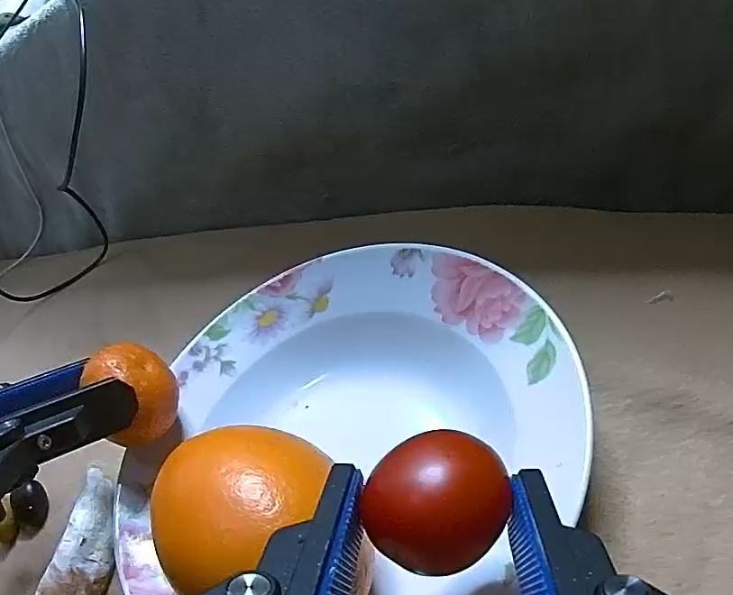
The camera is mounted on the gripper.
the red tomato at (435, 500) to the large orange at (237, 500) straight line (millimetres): 56
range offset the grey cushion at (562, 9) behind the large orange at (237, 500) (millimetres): 52
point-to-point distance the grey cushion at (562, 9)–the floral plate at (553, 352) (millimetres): 131
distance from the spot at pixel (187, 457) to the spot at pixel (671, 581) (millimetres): 145
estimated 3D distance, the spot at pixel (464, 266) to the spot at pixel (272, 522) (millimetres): 120
